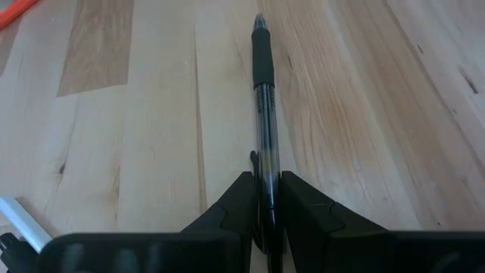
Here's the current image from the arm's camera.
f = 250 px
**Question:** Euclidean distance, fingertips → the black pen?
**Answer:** 0.5 centimetres

